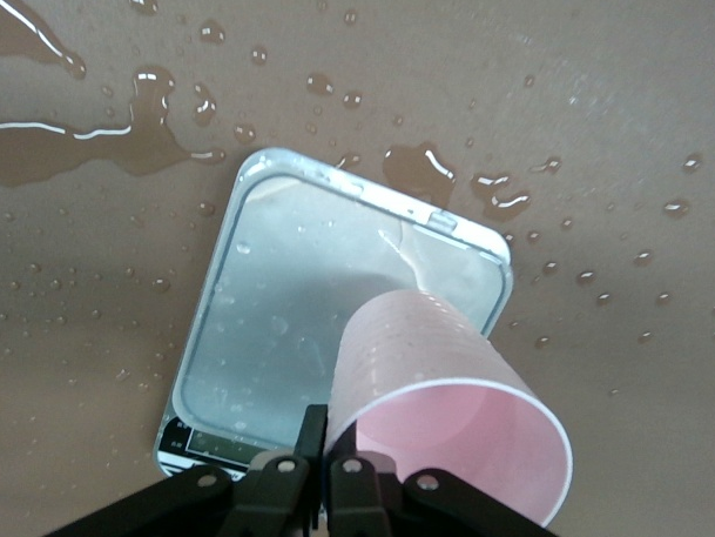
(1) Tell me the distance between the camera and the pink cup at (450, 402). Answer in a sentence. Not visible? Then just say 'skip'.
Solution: The depth of the pink cup at (450, 402) is 197 millimeters.
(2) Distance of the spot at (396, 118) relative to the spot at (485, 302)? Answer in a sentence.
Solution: In the real scene, the spot at (485, 302) and the spot at (396, 118) are separated by 104 millimeters, point to point.
